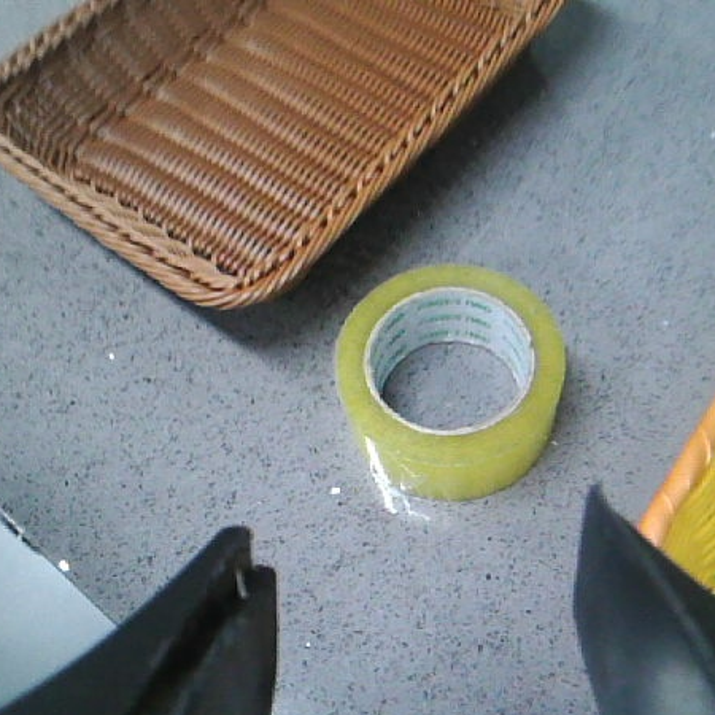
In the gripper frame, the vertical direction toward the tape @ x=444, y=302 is down.
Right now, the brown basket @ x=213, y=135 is 443 mm from the gripper tips.
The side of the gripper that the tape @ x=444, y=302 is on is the right.
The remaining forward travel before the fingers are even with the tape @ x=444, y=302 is 289 mm.
